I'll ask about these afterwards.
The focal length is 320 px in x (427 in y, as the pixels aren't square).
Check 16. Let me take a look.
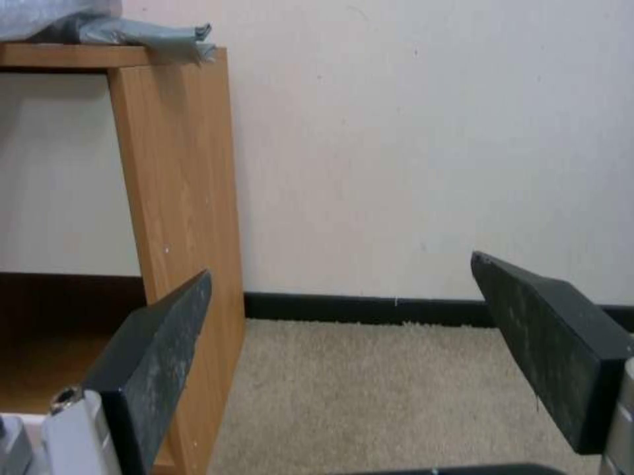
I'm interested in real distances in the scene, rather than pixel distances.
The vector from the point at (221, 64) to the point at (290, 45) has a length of 126 mm.
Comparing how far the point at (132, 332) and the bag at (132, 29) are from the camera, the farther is the bag at (132, 29).
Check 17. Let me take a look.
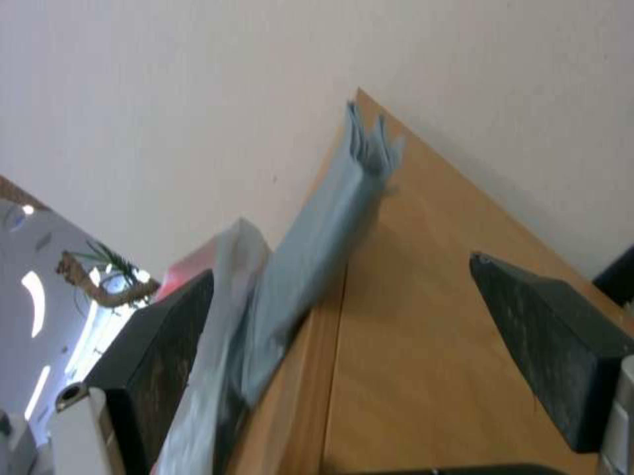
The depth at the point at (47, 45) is 419 mm.
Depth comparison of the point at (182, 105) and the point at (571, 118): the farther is the point at (182, 105).
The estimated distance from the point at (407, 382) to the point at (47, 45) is 540 mm.
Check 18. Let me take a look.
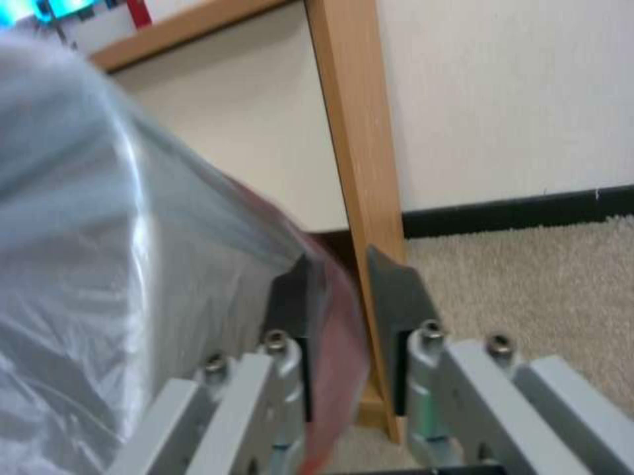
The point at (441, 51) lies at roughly 509 mm from the camera.
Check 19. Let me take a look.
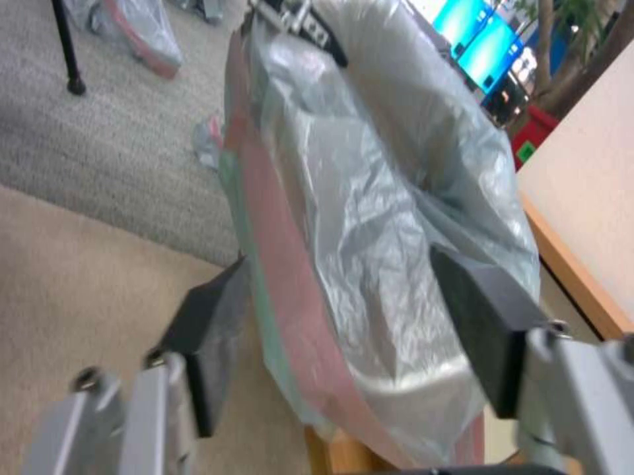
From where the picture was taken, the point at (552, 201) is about 623 mm away.
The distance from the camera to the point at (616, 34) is 877 mm.
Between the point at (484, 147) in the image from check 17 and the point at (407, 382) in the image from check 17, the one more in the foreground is the point at (407, 382) in the image from check 17.
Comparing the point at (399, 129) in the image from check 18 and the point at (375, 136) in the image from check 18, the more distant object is the point at (399, 129) in the image from check 18.
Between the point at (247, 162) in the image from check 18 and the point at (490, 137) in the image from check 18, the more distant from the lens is the point at (490, 137) in the image from check 18.
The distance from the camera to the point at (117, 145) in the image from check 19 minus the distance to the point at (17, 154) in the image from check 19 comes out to 147 mm.
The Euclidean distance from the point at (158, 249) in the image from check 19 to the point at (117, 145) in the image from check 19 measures 214 mm.
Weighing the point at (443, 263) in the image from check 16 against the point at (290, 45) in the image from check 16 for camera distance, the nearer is the point at (290, 45) in the image from check 16.
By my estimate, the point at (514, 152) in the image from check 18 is 555 mm from the camera.
